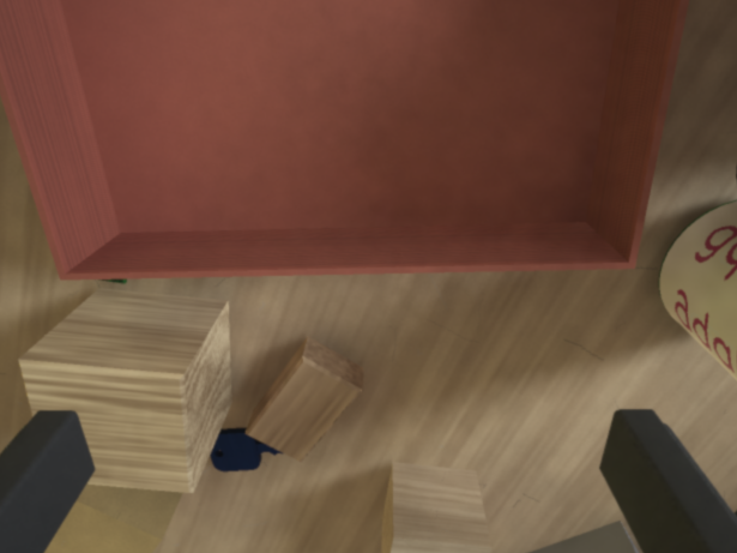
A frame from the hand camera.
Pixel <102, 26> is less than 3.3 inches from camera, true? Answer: No
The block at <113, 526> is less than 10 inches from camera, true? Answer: Yes
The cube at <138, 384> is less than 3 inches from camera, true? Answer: No
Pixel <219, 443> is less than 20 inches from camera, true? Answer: Yes
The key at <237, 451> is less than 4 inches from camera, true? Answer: No
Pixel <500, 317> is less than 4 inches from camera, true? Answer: No
